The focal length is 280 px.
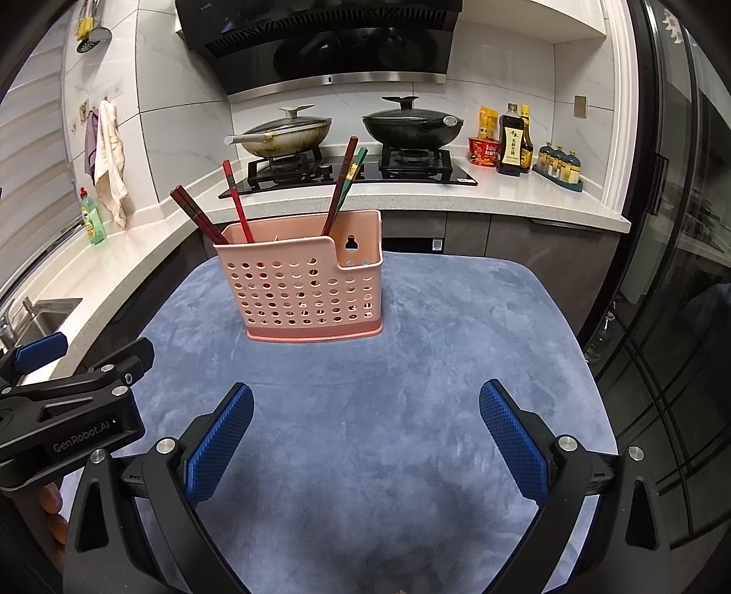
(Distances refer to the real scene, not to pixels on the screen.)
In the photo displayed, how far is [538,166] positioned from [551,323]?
95.1 centimetres

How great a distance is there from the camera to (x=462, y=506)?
7.71 inches

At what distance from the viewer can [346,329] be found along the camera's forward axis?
0.36 metres

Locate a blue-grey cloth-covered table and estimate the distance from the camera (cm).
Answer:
(411,389), 30.0 cm

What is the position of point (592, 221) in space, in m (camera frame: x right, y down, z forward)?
(0.655, -0.248, 0.601)

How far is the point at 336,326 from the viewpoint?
35.1 centimetres

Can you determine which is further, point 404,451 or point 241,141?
point 241,141

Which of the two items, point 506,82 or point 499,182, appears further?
point 506,82

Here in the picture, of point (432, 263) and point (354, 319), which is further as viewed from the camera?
point (432, 263)

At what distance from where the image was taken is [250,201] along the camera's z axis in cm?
67.0

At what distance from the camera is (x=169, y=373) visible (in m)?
0.31

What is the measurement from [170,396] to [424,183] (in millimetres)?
718

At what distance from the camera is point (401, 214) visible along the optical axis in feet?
2.18

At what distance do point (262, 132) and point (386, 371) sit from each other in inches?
29.84

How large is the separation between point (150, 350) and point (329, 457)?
0.613 ft

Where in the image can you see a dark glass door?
[685, 274]

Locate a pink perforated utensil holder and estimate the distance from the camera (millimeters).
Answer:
(311, 297), 317 millimeters

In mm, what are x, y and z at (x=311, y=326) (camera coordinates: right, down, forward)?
(-69, 24, 347)

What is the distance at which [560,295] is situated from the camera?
0.79 m

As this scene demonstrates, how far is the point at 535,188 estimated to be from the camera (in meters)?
0.73
